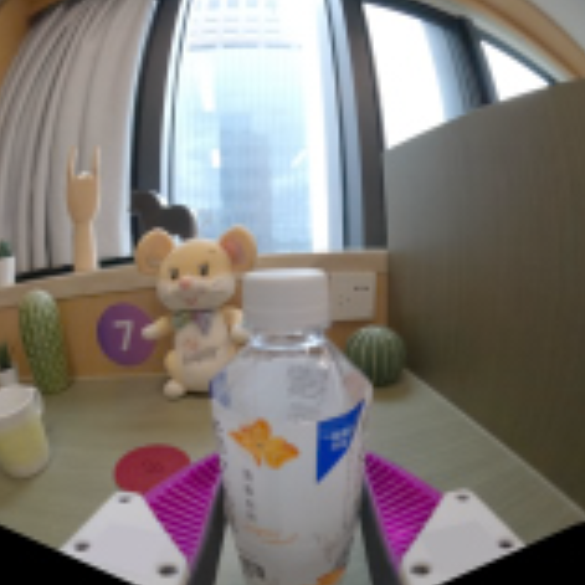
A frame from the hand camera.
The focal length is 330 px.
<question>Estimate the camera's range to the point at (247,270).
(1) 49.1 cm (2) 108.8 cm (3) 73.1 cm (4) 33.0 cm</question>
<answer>1</answer>
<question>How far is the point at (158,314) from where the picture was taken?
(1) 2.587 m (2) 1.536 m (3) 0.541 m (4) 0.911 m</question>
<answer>3</answer>
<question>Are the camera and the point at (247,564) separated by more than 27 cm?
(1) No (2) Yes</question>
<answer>1</answer>
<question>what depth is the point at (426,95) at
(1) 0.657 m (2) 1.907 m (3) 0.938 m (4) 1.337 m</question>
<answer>4</answer>
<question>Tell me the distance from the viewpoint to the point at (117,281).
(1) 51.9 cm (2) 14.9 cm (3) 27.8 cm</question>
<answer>1</answer>
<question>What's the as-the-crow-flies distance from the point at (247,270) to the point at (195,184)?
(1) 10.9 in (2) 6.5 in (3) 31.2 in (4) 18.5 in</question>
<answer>3</answer>
